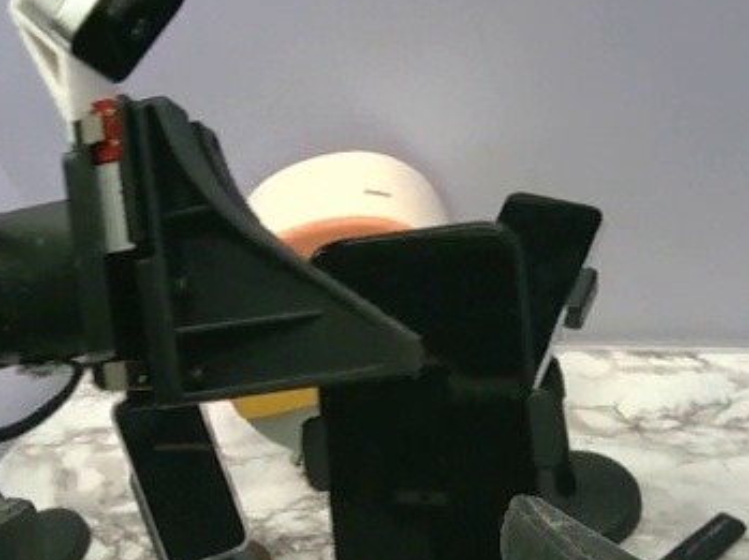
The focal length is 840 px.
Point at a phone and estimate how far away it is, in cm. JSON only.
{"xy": [430, 460], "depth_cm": 27.8}
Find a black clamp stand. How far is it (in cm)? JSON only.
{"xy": [586, 485], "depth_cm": 68.1}
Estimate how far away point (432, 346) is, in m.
0.276
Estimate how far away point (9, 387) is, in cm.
110.7
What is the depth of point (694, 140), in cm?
69.5
